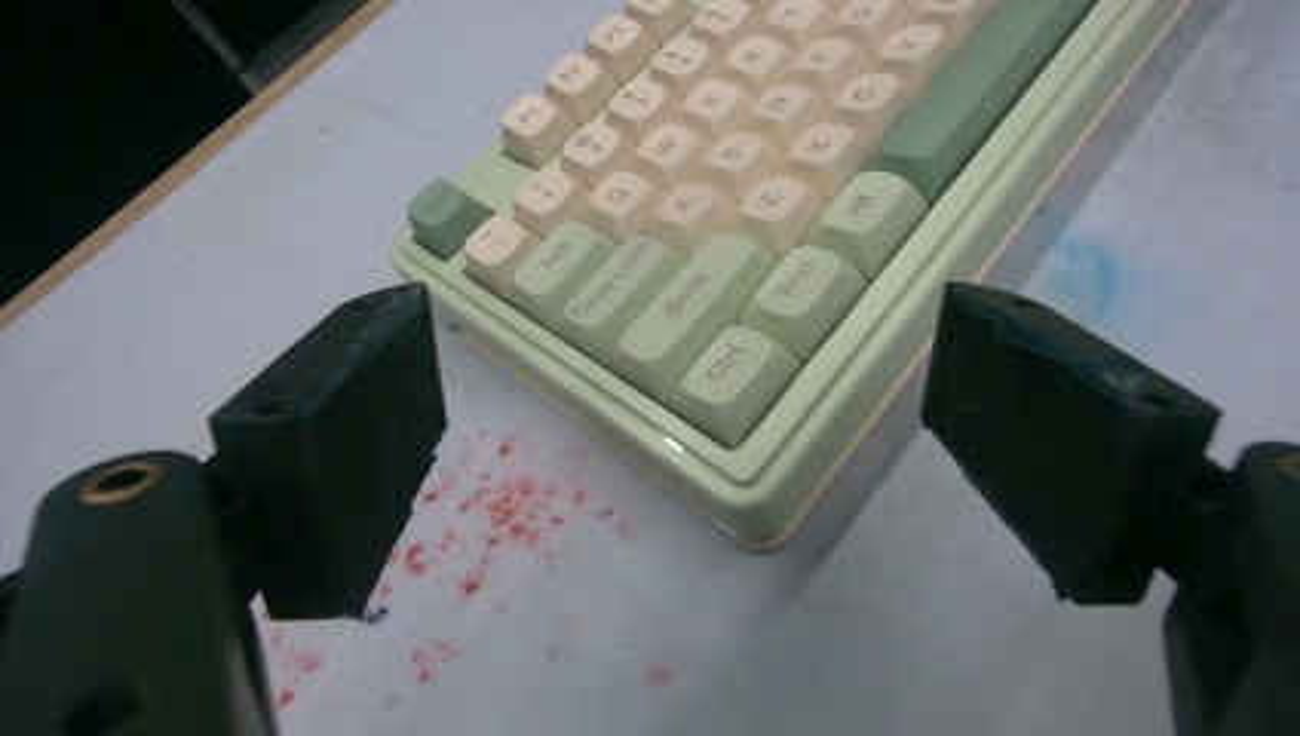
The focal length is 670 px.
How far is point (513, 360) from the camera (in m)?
0.173
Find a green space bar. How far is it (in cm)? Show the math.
Position in the image: (939, 130)
Endpoints: (951, 58), (1009, 108)
Size in pixels = sqrt((1009 - 951)^2 + (108 - 58)^2) = 77 px
Real size ≈ 1.8 cm
Distance = focal length * real size / size in pixels = 670 * 1.8 / 77 = 15.7 cm
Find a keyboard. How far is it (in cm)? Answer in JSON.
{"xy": [774, 161], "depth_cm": 16.2}
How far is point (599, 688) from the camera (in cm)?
13.4
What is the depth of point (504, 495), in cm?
16.9
